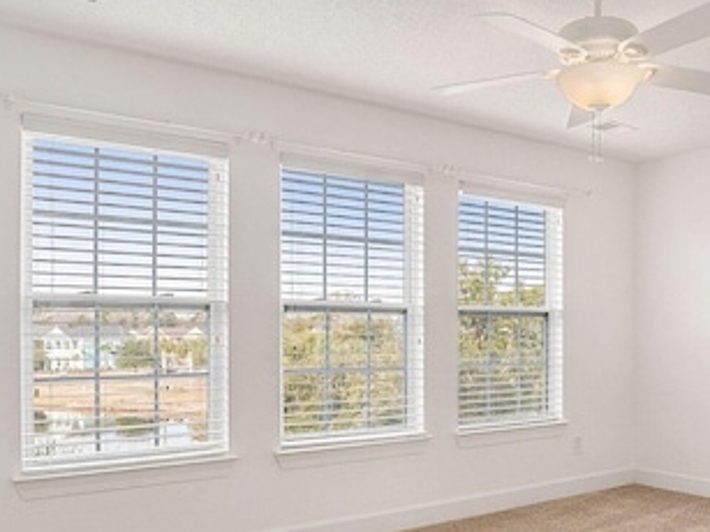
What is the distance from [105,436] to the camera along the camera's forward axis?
154 inches

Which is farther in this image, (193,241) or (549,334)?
(549,334)

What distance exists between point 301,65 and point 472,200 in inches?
62.6

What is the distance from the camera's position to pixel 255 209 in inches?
171

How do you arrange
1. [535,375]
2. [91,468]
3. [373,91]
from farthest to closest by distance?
[535,375] > [373,91] > [91,468]

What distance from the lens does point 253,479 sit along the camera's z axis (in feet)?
13.8

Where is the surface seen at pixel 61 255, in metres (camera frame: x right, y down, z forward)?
(-1.35, -0.03, 3.89)

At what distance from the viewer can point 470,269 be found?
16.8 ft

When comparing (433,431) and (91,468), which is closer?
(91,468)

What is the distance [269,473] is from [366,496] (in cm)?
65

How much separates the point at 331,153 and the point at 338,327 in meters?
1.02

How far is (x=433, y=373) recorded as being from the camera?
190 inches

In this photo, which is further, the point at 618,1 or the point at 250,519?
the point at 250,519

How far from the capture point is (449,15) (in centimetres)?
338

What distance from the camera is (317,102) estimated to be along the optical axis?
15.0ft

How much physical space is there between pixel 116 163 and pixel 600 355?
12.0ft

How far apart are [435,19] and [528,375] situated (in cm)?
283

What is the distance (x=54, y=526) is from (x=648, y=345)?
4319mm

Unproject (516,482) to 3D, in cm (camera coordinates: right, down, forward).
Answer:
(116, 155, 513)

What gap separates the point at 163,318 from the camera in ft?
13.5

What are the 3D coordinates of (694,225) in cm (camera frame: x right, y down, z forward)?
(263, -33, 549)

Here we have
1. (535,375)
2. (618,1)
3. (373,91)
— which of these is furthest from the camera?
(535,375)

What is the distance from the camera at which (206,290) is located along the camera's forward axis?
421 cm
